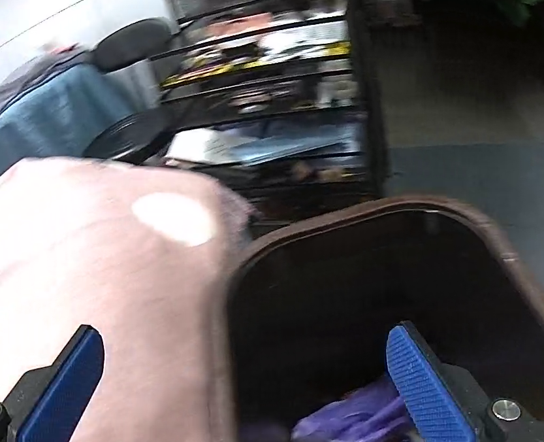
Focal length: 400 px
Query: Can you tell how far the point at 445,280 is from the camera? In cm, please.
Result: 31.2 cm
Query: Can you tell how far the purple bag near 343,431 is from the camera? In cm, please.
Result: 35.4 cm
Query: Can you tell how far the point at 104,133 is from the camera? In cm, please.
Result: 118.9 cm
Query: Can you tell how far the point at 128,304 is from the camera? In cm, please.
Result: 22.5 cm
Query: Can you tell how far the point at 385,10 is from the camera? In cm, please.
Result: 268.1 cm
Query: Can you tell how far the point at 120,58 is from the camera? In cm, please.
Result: 117.0 cm
